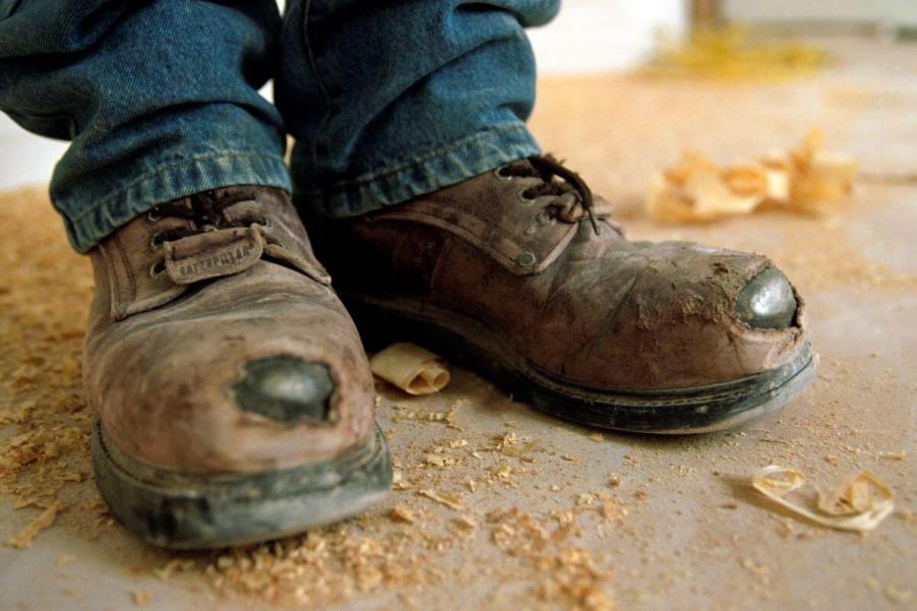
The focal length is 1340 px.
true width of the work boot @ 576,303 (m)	0.112
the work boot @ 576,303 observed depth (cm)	68.0
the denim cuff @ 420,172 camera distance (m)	0.732
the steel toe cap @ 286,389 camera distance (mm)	575
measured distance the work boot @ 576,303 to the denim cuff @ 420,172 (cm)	12.0
